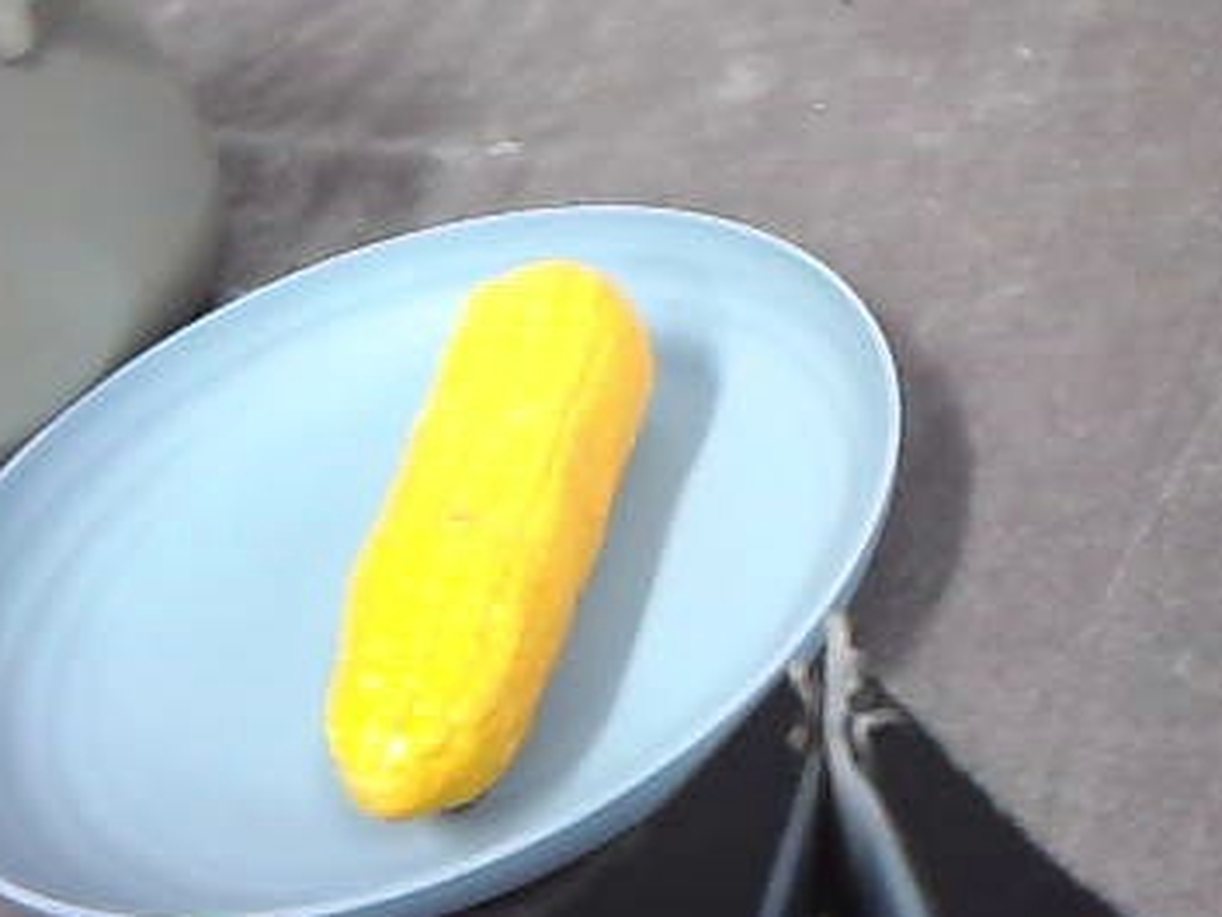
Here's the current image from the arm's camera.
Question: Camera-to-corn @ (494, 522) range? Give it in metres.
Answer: roughly 0.273 metres

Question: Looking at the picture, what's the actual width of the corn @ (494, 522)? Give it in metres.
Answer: roughly 0.040 metres

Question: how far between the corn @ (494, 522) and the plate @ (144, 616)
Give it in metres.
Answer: roughly 0.095 metres

